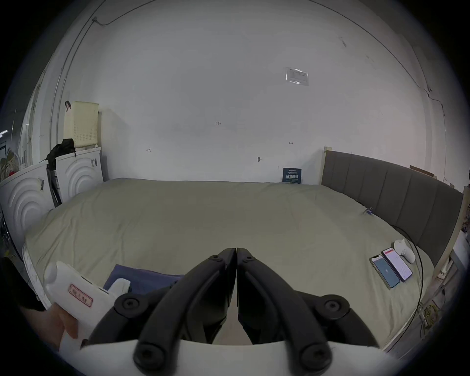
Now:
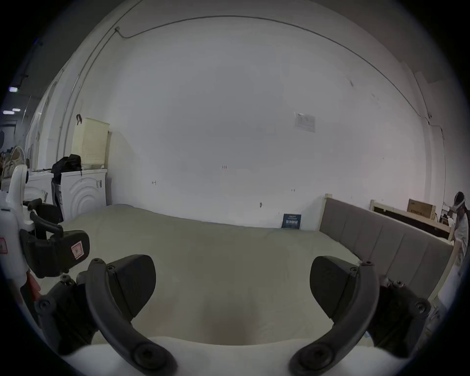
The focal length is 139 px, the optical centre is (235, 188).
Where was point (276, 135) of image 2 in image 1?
[268, 89]
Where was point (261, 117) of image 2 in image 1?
[252, 73]
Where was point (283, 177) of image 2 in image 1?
[279, 130]
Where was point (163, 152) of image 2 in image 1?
[154, 117]
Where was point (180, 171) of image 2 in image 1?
[173, 133]
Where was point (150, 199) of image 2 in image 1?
[146, 167]
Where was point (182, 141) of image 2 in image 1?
[172, 104]
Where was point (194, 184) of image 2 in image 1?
[188, 144]
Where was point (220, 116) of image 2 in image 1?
[210, 76]
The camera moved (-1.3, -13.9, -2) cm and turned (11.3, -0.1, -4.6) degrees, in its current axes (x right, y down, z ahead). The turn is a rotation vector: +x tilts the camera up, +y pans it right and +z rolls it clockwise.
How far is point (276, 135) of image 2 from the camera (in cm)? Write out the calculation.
In image 1: (268, 89)
Lens distortion: too large to triangulate
Estimated depth ≈ 108.7 cm
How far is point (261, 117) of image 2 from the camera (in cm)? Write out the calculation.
In image 1: (252, 73)
Lens distortion: too large to triangulate
Estimated depth ≈ 107.0 cm
